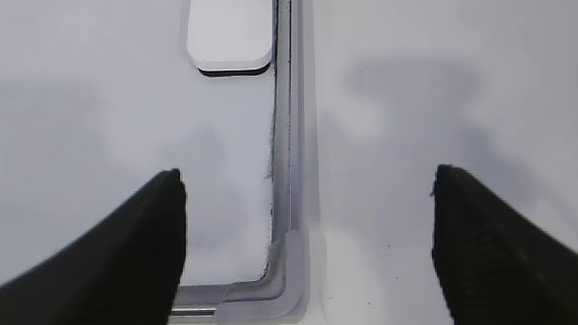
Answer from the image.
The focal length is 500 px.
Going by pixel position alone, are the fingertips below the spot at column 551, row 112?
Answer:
Yes.
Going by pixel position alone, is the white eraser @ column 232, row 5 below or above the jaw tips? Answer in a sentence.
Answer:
In the image, the white eraser @ column 232, row 5 is above the jaw tips.
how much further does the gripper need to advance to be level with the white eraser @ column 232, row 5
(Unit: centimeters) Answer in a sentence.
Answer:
Along the tool axis, the white eraser @ column 232, row 5 sits beyond the tool tip by 28.6 cm.
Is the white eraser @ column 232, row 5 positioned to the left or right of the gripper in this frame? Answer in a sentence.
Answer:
From the hand's current position, the white eraser @ column 232, row 5 is to the left.
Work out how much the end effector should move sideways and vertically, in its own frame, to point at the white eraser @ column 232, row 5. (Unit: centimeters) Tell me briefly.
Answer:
It's 5.4 cm left and 2.5 cm down.
